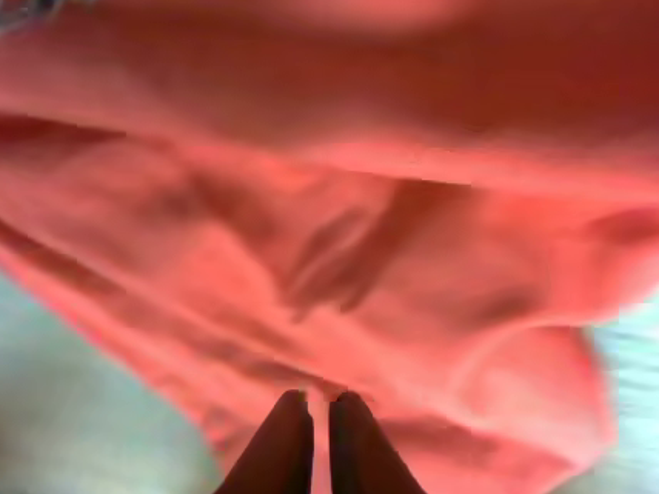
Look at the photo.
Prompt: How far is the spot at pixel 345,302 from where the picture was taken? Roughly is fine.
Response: 17 centimetres

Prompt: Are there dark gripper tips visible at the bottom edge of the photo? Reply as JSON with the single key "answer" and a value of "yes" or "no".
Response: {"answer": "yes"}

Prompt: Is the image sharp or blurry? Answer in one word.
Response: Blurry

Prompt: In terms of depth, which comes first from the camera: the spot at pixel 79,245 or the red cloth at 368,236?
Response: the red cloth at 368,236

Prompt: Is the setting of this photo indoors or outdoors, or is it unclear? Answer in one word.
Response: Unclear

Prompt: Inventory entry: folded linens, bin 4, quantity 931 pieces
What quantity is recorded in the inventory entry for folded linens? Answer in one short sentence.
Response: The recorded quantity is 931 pieces.

